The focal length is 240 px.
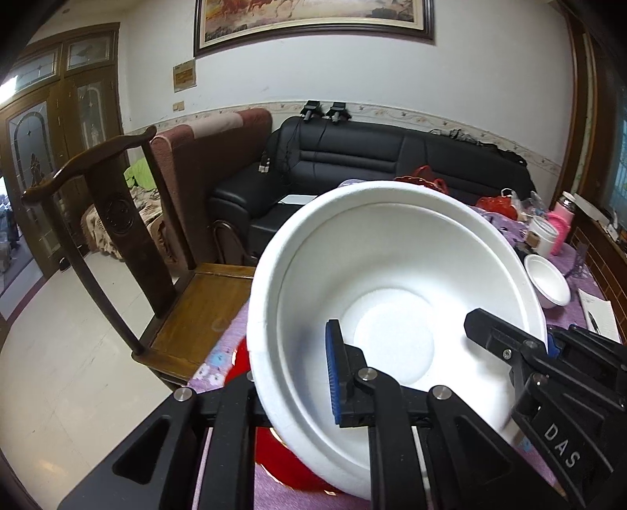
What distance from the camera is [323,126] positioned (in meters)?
1.365

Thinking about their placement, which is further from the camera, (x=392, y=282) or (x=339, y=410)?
(x=392, y=282)

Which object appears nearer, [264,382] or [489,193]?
[264,382]

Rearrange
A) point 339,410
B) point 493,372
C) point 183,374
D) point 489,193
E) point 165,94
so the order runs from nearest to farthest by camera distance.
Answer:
1. point 339,410
2. point 493,372
3. point 183,374
4. point 489,193
5. point 165,94

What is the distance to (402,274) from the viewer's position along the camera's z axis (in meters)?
0.148

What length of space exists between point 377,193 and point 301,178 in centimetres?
143.9

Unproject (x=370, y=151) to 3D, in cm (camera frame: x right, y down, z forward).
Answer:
(34.7, -68.3, 132.0)

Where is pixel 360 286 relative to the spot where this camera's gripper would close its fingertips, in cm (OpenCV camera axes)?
(2.9, -2.1, 1.2)

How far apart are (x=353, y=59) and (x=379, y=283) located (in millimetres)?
1753

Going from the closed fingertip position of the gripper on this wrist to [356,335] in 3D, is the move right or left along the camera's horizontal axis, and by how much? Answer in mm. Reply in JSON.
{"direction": "right", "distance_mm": 25}

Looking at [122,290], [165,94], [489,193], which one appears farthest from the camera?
[165,94]

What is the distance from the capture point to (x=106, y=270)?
1.500 meters

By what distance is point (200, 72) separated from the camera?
144.2 cm

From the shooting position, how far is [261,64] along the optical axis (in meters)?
1.333

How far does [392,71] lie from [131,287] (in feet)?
7.736

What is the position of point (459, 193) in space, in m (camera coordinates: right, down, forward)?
(0.896, -0.430, 1.232)

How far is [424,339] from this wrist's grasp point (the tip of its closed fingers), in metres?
0.072

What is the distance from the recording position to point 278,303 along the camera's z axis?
0.093 m

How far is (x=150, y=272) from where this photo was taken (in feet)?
1.836

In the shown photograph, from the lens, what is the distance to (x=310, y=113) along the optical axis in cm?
138.2

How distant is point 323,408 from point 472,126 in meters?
1.854

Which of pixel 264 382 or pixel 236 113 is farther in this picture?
pixel 236 113

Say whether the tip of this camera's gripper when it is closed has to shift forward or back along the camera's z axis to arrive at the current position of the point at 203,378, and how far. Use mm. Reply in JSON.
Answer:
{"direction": "forward", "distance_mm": 95}

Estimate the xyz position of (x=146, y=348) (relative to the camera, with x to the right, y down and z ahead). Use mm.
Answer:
(-462, 234, 523)

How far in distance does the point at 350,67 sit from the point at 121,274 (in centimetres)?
228.4

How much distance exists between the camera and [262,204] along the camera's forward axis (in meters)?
1.257

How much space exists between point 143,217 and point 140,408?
1.154 m
